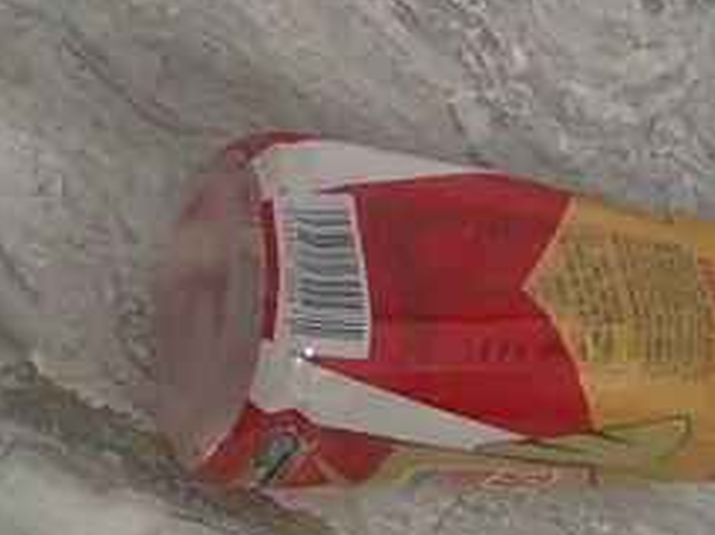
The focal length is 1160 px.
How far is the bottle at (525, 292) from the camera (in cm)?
24.5
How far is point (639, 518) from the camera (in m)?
0.293
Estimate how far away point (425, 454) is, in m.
0.231
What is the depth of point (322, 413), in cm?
21.3
